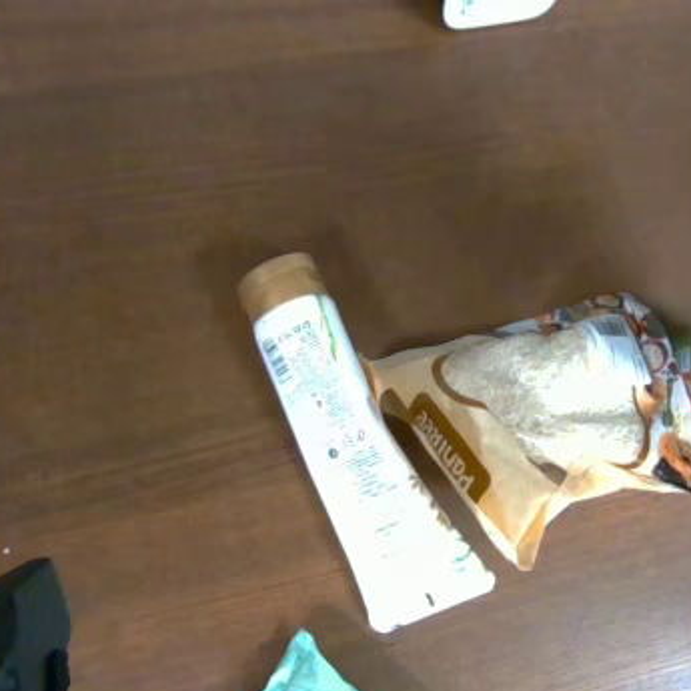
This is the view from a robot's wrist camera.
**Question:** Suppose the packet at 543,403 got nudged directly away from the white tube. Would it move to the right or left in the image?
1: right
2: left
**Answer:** 1

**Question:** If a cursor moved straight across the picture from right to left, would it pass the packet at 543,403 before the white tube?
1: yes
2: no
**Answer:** 1

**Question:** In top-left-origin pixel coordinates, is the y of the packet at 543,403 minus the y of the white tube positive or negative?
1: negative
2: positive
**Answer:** 1

